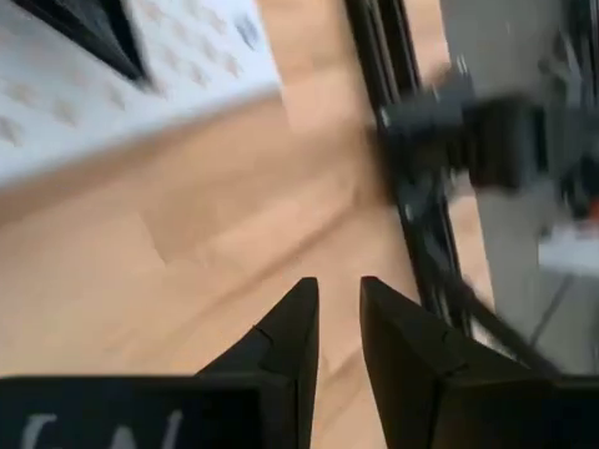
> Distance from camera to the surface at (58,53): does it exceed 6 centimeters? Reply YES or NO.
YES
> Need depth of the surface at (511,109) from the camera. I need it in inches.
13.2 inches
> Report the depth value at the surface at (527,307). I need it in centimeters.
280.9 centimeters
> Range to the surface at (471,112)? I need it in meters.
0.374 meters
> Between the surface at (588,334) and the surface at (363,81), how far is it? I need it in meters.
4.421 meters
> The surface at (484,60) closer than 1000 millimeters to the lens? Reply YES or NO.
NO
